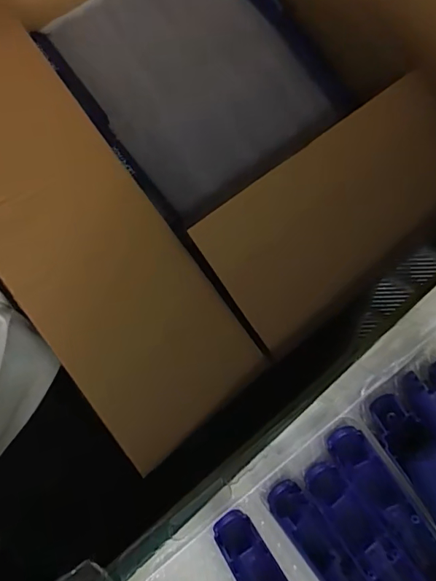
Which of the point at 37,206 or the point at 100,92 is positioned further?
the point at 100,92

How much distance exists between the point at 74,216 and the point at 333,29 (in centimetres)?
48.4

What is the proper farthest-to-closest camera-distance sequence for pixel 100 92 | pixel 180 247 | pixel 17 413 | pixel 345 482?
pixel 100 92
pixel 180 247
pixel 17 413
pixel 345 482

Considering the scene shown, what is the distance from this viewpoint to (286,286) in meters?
0.552

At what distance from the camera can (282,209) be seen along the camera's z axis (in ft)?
1.780

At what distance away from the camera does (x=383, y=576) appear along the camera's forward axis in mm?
387

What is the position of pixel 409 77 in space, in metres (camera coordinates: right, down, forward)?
(0.227, -0.256, 0.556)

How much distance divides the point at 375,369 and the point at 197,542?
0.666 feet

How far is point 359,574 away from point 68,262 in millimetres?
386

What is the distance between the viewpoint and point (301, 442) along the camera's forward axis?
1.245 ft

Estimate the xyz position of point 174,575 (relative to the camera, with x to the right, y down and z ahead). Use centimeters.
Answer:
(-3.6, 22.4, 36.8)

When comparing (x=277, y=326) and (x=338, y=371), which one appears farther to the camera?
(x=277, y=326)

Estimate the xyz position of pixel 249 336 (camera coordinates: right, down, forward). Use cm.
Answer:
(3.4, 5.1, 52.7)

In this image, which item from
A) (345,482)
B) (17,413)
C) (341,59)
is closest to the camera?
(345,482)

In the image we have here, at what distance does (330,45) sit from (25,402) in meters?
0.657

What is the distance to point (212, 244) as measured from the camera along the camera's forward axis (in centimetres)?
51.2

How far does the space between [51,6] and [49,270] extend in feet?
1.217

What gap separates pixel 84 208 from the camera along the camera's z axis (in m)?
0.500

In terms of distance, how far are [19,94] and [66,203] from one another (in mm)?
138

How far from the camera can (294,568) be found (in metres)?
0.386

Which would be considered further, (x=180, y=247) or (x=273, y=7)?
(x=273, y=7)

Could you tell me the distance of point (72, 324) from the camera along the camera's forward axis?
0.466m

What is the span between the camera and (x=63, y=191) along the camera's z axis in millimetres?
493
